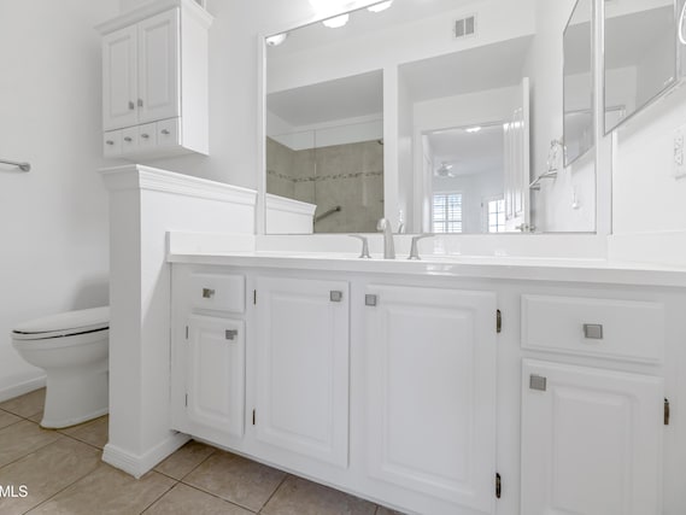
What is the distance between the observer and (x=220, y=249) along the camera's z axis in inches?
64.1

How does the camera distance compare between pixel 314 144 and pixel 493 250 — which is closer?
pixel 493 250

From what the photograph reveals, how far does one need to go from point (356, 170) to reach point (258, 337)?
0.91m

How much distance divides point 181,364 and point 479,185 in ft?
4.69

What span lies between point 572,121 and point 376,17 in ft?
3.22

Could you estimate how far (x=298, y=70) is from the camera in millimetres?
1781

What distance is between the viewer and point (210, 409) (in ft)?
4.14

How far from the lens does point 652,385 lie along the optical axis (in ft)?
2.54

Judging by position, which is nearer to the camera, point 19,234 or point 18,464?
point 18,464

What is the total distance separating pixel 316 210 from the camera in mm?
1752

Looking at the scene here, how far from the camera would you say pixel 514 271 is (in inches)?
34.5

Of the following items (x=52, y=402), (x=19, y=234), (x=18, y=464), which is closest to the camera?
(x=18, y=464)

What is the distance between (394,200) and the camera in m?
1.56

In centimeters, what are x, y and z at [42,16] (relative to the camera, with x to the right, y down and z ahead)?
(-180, -144, 191)

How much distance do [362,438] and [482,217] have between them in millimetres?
970

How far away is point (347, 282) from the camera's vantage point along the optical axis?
1065mm

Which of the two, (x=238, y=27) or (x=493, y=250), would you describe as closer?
(x=493, y=250)

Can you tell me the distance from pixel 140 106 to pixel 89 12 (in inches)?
38.1

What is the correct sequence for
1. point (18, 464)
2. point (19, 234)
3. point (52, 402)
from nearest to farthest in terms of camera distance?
point (18, 464)
point (52, 402)
point (19, 234)

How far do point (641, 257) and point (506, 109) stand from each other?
28.6 inches

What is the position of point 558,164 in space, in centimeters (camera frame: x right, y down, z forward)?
(83, -36, 134)

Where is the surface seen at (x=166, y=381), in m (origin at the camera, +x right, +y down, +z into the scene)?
(-0.73, 0.51, 1.35)

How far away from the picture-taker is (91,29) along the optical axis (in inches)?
85.0
